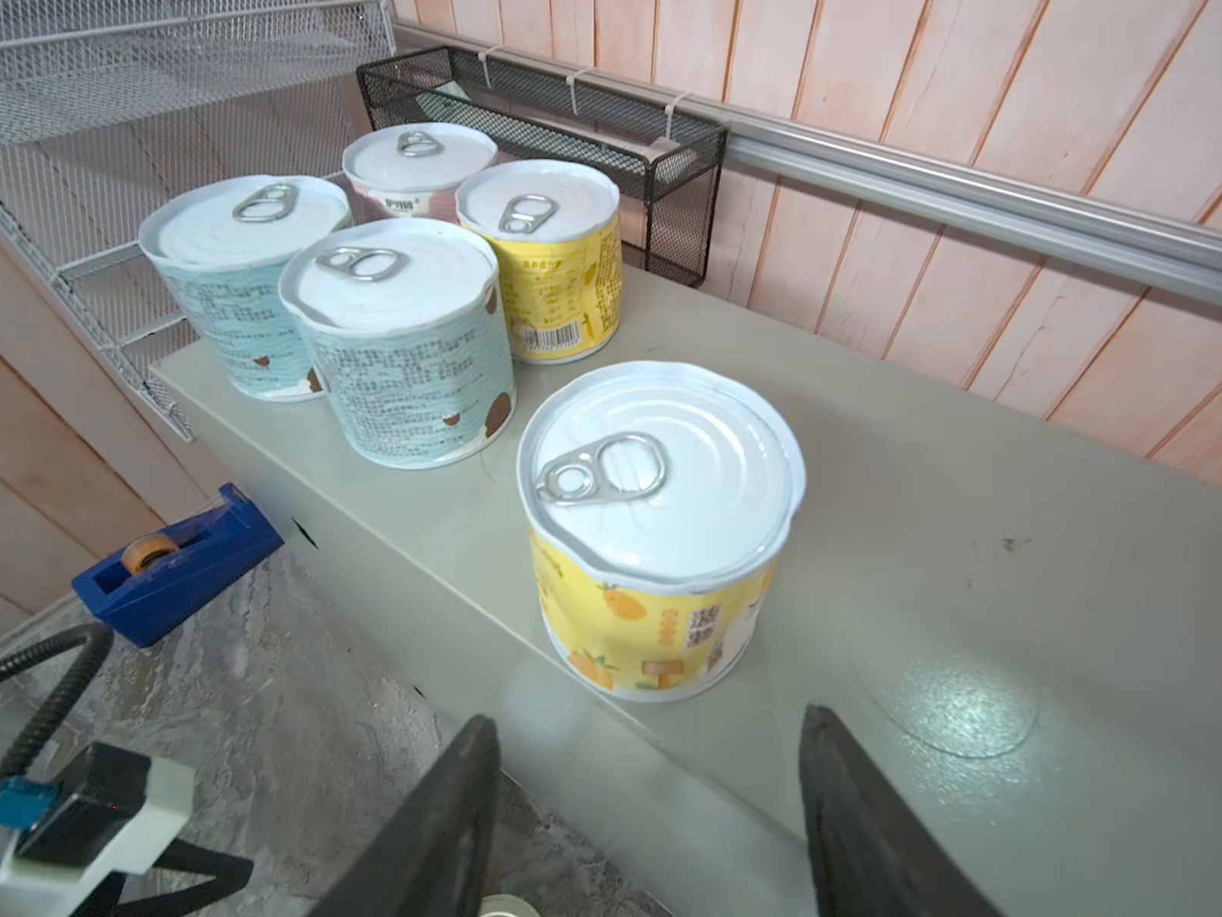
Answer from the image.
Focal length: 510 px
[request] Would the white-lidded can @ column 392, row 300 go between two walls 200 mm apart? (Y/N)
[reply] Y
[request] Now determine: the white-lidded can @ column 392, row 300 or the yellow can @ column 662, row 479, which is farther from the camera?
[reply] The white-lidded can
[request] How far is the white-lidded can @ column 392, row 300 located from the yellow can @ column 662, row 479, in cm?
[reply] 11.9 cm
